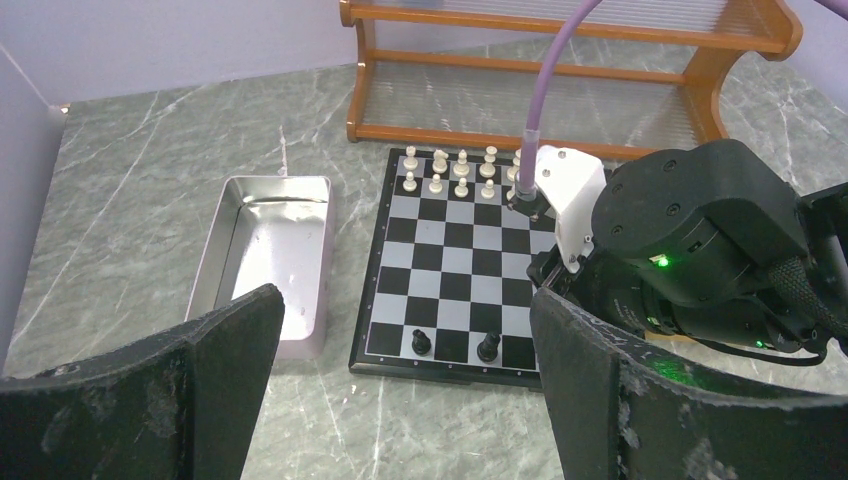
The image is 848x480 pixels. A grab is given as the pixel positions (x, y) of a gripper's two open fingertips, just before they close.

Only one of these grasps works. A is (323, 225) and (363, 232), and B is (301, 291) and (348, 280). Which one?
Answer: B

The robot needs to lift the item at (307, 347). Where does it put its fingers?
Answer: [[311, 280], [339, 285]]

